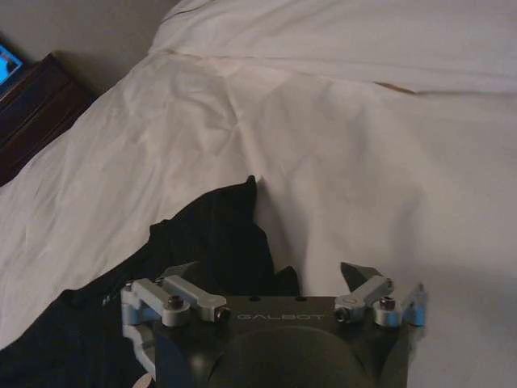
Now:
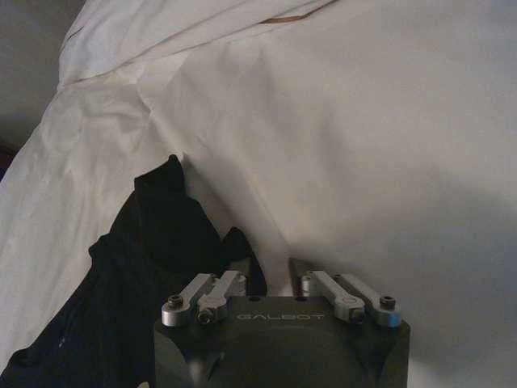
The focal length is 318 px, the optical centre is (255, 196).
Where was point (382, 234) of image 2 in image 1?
[430, 335]
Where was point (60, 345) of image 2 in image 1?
[104, 301]
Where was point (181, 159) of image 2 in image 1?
[257, 181]
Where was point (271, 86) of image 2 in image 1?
[362, 148]
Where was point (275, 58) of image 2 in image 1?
[375, 121]
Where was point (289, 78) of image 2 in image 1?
[383, 147]
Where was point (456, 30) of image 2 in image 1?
out of view
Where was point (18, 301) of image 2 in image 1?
[73, 242]
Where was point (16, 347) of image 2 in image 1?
[66, 285]
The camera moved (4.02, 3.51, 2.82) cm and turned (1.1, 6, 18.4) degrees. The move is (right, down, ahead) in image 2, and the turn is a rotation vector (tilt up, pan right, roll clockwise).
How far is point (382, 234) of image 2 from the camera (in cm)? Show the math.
Match in image 1: (430, 335)
Lens distortion: small
Without the rotation = (430, 335) rotated by (-1.1, -6, -18.4) degrees = (424, 280)
Disparity in y = 280 − 234 = 46 px
Pixels from centre = 280 − 196 = 84 px
Depth = (focal length × move down − pixels from centre × move ahead) / disparity = (318 × 3.51 − 84 × 2.82) / 46 = (1116.18 − 236.88) / 46 = 879.3 / 46 = 19.1 cm
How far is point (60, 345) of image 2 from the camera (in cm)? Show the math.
Match in image 1: (104, 301)
Lens distortion: small
Without the rotation = (104, 301) rotated by (-1.1, -6, -18.4) degrees = (106, 364)
Disparity in x = 106 − 60 = 46 px
Pixels from centre = 106 − 255 = -149 px
Depth = (focal length × move right − pixels from centre × move ahead) / disparity = (318 × 4.02 − (-149) × 2.82) / 46 = (1278.36 − (-420.18)) / 46 = 1698.54 / 46 = 36.9 cm
